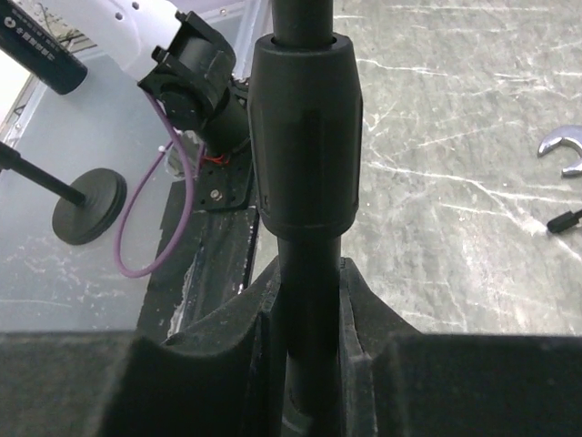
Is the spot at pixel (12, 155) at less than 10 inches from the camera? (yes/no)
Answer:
no
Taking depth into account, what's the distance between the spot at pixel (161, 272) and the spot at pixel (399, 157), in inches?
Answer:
roughly 11.2 inches
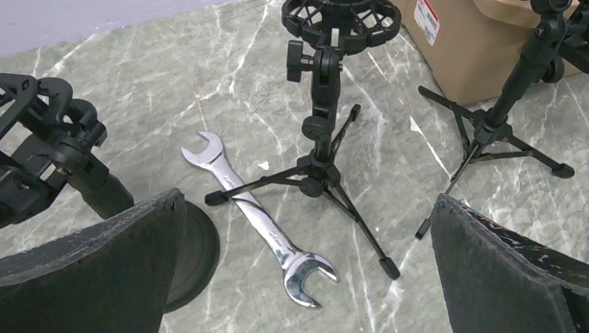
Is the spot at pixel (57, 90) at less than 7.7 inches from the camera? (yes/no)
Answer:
no
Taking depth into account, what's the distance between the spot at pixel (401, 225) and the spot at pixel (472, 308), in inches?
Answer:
roughly 12.4 inches
